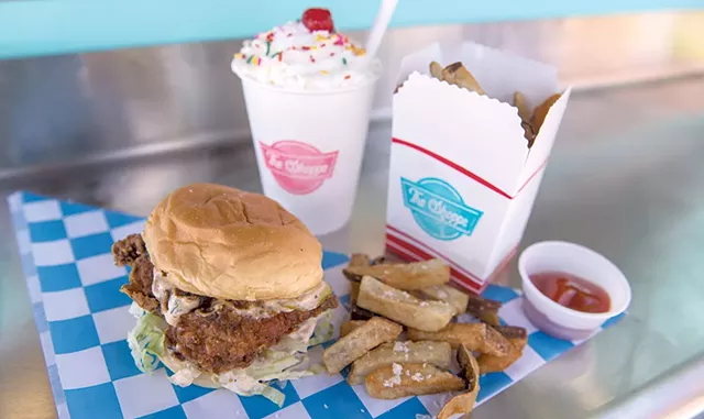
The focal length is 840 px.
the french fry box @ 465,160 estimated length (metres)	0.151
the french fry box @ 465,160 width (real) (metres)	0.098
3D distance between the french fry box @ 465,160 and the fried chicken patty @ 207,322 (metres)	0.187
